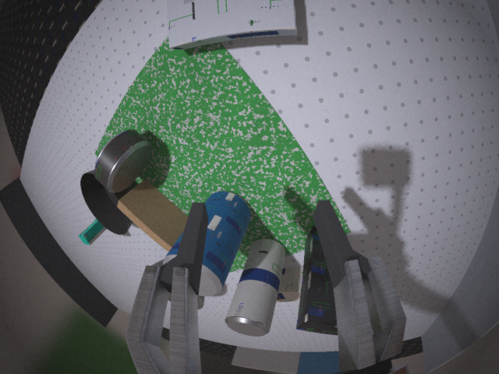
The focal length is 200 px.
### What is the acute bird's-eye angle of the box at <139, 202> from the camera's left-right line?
40°.

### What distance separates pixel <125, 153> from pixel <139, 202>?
3.6 inches.

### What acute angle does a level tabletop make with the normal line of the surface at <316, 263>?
0°.

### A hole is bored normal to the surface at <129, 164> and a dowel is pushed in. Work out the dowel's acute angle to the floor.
0°.

